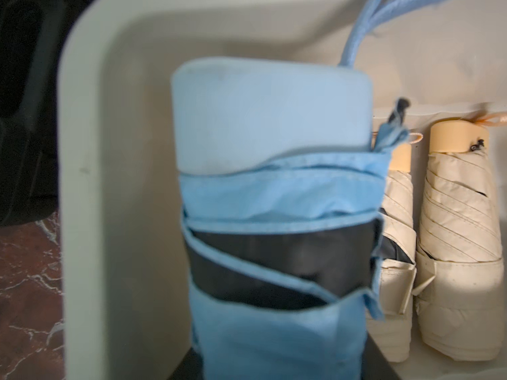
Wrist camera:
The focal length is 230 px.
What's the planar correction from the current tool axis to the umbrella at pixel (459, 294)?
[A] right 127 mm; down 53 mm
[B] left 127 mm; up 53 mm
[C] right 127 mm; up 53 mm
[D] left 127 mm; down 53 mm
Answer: [A] right 127 mm; down 53 mm
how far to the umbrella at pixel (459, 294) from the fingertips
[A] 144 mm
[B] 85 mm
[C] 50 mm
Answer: [A] 144 mm
